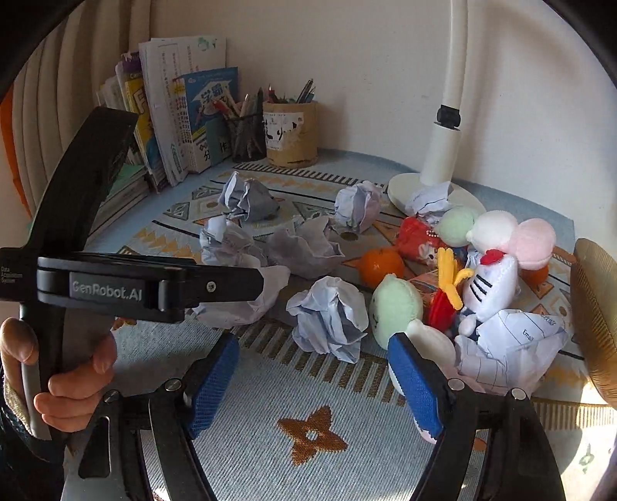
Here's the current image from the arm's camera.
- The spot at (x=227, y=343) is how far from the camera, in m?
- 0.096 m.
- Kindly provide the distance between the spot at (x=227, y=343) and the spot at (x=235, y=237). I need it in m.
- 0.110 m.
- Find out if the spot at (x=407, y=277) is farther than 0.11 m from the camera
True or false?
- True.
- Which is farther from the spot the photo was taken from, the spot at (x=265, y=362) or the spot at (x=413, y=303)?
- The spot at (x=265, y=362).
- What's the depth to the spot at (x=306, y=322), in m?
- 0.140 m.
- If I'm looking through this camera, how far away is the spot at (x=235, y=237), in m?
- 0.184 m.
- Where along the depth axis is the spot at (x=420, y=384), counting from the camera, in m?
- 0.074 m.
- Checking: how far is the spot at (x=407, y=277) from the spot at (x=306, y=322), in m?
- 0.119 m.
